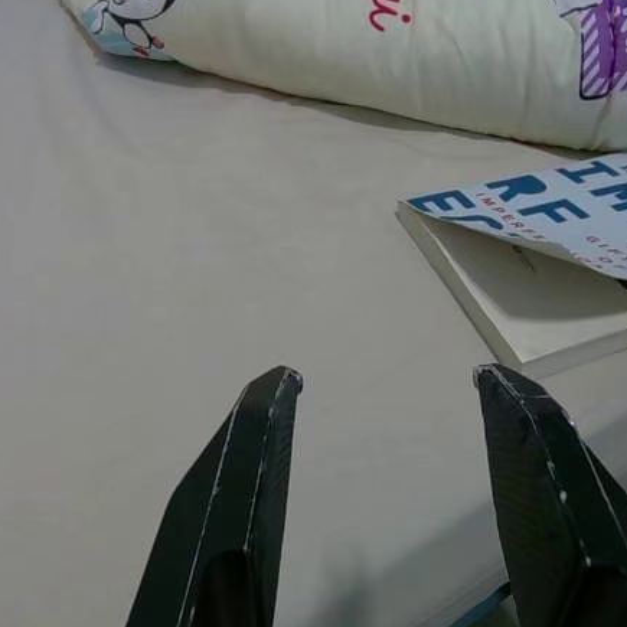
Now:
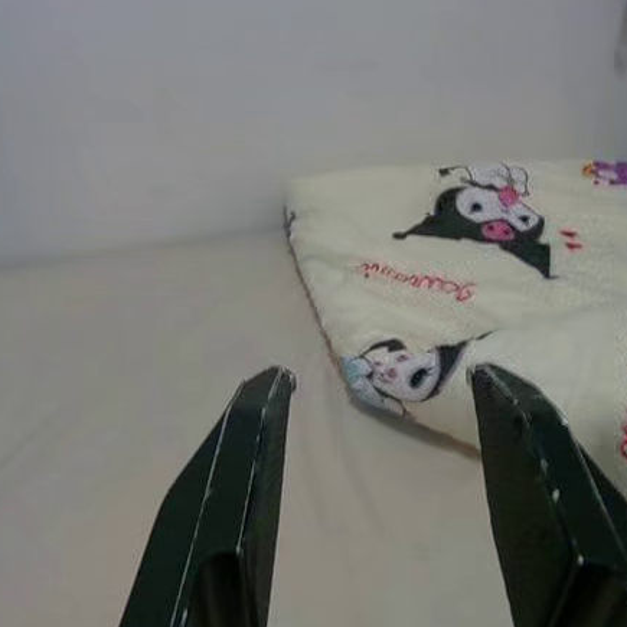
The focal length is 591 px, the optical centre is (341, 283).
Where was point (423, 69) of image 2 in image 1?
out of view
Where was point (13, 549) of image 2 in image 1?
out of view
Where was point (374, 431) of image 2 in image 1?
[123, 79]
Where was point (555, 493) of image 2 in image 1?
on the gripper
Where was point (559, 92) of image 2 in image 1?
out of view
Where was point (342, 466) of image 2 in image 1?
[83, 106]
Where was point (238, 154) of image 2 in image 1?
out of view
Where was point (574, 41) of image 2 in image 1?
out of view
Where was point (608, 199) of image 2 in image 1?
out of view
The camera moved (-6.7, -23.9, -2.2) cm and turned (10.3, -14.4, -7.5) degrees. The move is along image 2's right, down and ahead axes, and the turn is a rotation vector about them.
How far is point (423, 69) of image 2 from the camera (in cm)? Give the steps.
Same point in image 1: out of view, so can't triangulate
Estimated depth ≈ 84.8 cm
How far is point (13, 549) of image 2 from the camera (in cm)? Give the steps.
Same point in image 1: out of view, so can't triangulate
Estimated depth ≈ 46.9 cm
